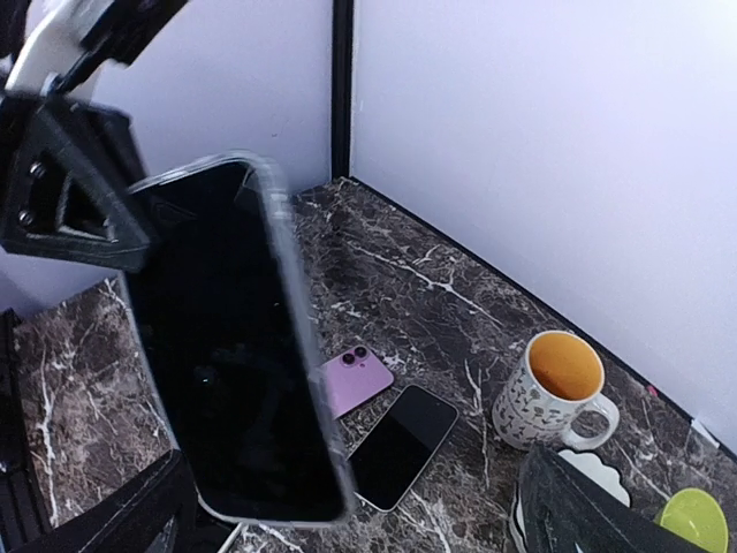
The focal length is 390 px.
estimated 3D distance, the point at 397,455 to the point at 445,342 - 17.5 centimetres
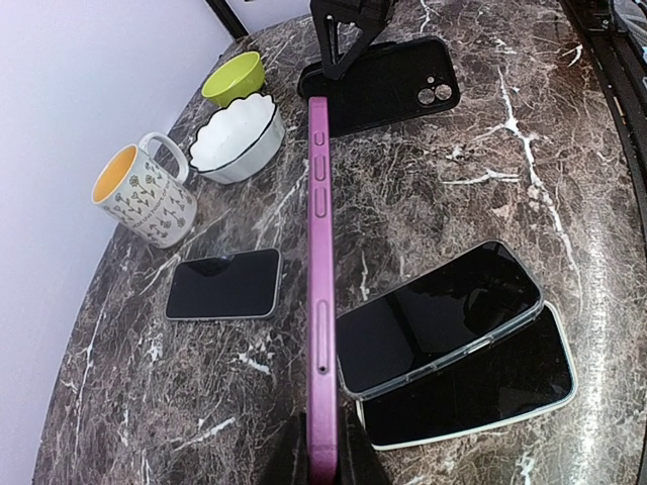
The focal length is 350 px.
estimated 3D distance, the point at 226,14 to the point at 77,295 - 74.5 centimetres
